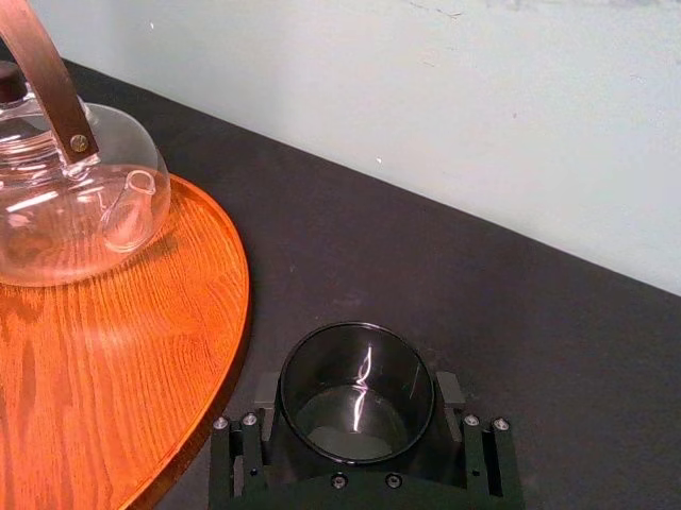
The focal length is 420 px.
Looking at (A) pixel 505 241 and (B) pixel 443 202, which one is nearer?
(A) pixel 505 241

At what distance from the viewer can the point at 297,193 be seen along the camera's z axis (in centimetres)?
36.7

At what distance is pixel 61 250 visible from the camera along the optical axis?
25.3 cm

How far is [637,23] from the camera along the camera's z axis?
8.81 inches

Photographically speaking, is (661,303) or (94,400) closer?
(94,400)

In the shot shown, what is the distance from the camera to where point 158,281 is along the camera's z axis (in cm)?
28.7

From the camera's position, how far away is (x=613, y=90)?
0.247m

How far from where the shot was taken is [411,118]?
13.07 inches

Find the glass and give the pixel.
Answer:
(355, 426)

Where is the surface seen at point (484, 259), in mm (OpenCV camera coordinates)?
(106, -1, 314)

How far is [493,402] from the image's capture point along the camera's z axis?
23.3 centimetres

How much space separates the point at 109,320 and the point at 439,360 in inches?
8.17

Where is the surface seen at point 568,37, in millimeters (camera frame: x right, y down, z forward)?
(133, -132, 244)

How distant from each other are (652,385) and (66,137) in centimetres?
35.8

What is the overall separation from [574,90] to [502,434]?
219 millimetres

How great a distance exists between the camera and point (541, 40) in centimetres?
25.2

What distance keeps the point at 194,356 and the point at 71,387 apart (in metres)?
0.066

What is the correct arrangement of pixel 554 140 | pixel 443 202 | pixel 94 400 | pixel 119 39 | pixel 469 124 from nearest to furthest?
pixel 94 400
pixel 554 140
pixel 469 124
pixel 443 202
pixel 119 39
